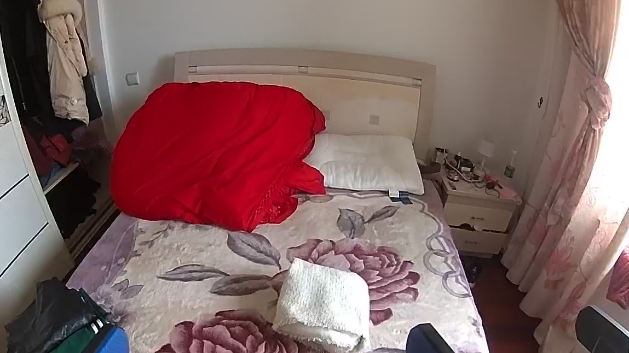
Q1. Does the photo show a nightstand? Write 1 for yes and 0 for no.
A1. 1

Q2. Give the pixel coordinates of a red quilt.
A2. (x=214, y=153)

Q3. Give a pixel on the folded white fuzzy garment, and its distance along the optical axis in m.
A3. (x=323, y=311), 0.7 metres

